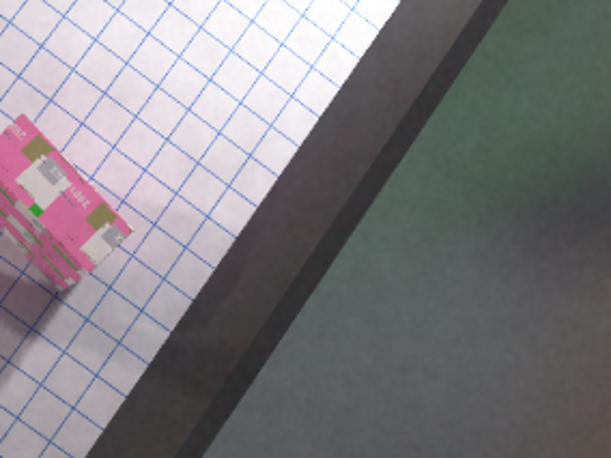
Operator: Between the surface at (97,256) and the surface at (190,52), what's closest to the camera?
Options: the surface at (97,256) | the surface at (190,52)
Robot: the surface at (97,256)
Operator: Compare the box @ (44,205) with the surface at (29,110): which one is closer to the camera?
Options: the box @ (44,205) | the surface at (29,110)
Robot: the box @ (44,205)
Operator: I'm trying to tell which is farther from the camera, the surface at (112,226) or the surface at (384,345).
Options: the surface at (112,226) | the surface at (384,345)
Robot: the surface at (384,345)
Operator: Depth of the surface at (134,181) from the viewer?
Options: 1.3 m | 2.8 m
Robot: 1.3 m
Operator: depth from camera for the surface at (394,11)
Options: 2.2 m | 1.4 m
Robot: 1.4 m
